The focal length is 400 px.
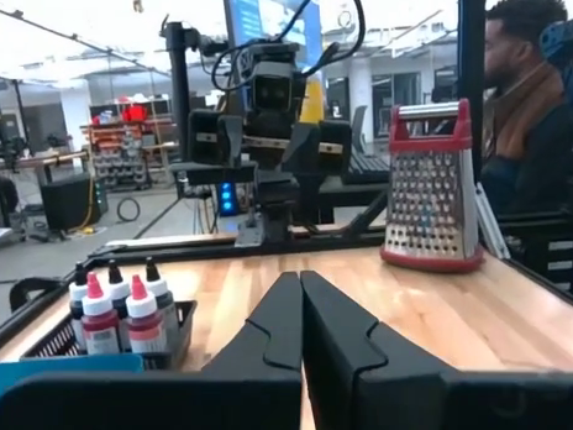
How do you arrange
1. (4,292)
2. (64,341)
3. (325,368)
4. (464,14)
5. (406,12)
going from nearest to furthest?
(325,368), (64,341), (464,14), (4,292), (406,12)

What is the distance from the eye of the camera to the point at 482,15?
670 millimetres

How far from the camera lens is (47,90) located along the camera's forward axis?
4904mm

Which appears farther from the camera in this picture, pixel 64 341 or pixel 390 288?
pixel 390 288

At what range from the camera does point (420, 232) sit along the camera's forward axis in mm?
633

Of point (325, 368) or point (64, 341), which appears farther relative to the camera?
point (64, 341)

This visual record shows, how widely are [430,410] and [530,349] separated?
469 mm

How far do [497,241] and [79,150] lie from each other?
5.49 metres

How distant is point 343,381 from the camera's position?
0.07m

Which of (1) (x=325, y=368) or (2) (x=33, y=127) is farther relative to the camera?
(2) (x=33, y=127)

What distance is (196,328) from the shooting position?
0.52 m

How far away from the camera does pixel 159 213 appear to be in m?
5.06

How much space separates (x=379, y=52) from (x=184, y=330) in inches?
177.30

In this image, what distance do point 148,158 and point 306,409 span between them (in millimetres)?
5522

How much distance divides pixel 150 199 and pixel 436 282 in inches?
217.03

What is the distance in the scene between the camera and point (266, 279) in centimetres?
65.3

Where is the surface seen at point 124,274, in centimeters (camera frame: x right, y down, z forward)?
(-30.1, 11.1, 72.1)

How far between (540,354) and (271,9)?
1096 mm

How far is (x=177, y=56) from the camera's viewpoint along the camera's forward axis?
1.10 m

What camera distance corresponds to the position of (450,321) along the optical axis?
0.49 m

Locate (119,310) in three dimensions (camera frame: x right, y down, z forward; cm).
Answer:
(-17.6, 10.1, 40.9)

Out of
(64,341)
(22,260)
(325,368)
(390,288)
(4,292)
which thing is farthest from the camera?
(22,260)

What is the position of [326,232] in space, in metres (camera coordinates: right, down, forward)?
(0.078, 0.036, 0.804)
